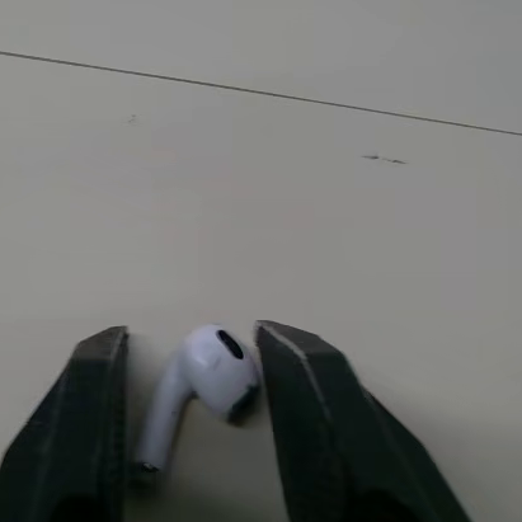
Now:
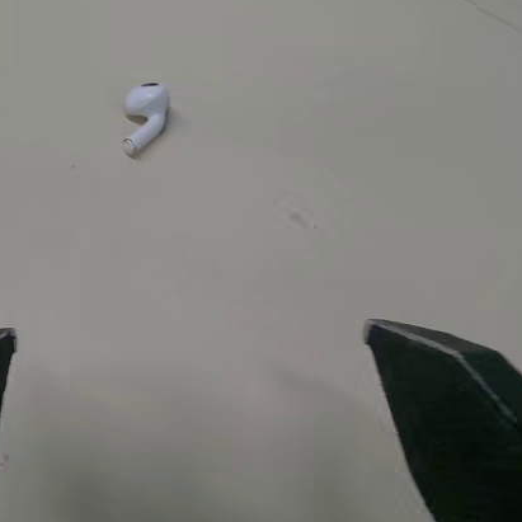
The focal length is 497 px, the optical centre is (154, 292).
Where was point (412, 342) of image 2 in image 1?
on the gripper
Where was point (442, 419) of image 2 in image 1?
on the gripper
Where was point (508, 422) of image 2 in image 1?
on the gripper
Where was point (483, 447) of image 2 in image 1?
on the gripper
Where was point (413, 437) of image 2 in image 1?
on the gripper
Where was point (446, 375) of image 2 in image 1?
on the gripper
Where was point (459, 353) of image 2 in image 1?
on the gripper
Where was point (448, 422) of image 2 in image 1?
on the gripper
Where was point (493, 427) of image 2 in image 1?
on the gripper
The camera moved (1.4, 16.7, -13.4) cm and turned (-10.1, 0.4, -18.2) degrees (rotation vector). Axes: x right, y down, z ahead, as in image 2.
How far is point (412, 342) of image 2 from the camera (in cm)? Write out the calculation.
In image 1: it moves with the camera, so can't triangulate
Depth ~ 8.5 cm
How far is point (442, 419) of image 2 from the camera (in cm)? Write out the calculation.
In image 1: it moves with the camera, so can't triangulate
Depth ~ 7.5 cm
